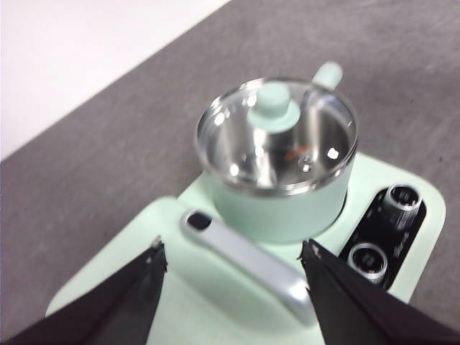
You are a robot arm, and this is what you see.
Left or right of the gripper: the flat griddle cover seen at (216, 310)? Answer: left
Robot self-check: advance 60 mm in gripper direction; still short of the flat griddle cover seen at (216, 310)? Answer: yes
